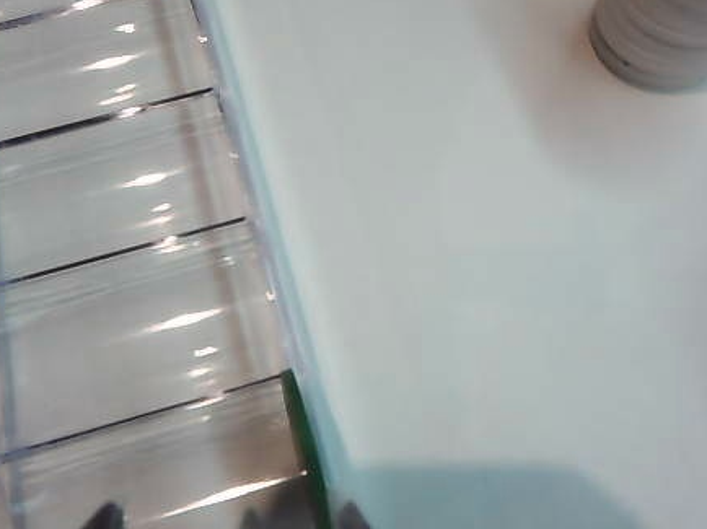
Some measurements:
Between the chip at (x=308, y=466) and pixel (x=388, y=357), the object deeper in the scene is pixel (x=388, y=357).
Between the box at (x=82, y=161) and pixel (x=258, y=482), the object deeper in the scene is the box at (x=82, y=161).
Between pixel (x=683, y=524) and pixel (x=663, y=93), the object deeper in the scene is pixel (x=663, y=93).
Pixel (x=201, y=241) has a depth from the camera of 19.4 cm.
The camera is separated from pixel (x=540, y=292) by 18.9 cm.
Looking through the camera, pixel (x=461, y=342) is about 18.5 cm away.
The vector from the box at (x=82, y=161) to the chip at (x=308, y=466) has a length of 10.8 cm.
Going straight from pixel (x=540, y=292) to pixel (x=201, y=241) covers 8.8 cm.
